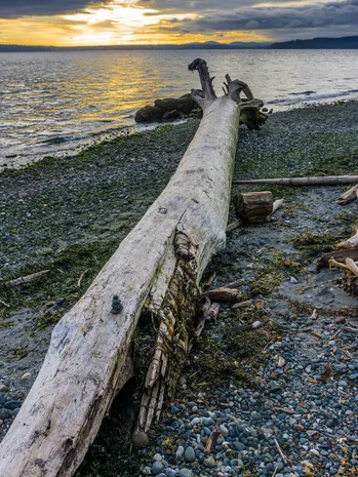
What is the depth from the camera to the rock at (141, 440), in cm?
351.2
